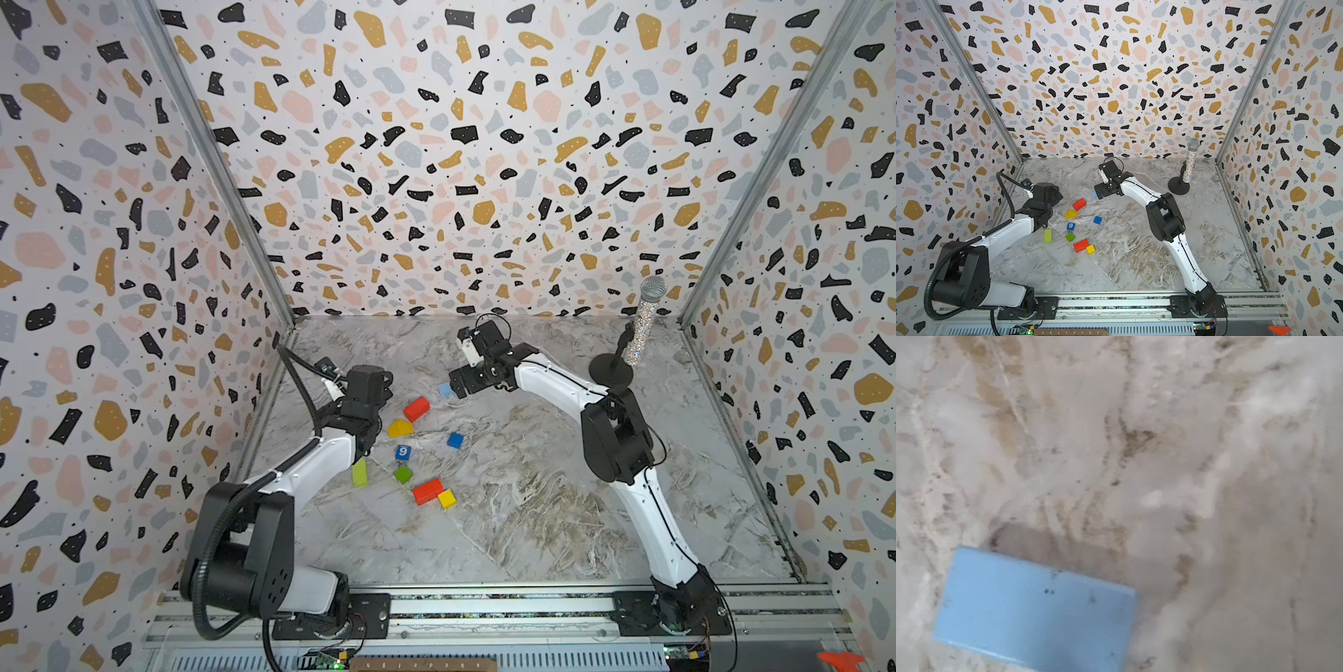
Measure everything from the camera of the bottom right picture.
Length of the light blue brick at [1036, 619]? Roughly 0.061 metres at its longest.
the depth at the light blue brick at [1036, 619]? I'd say 0.128 metres.
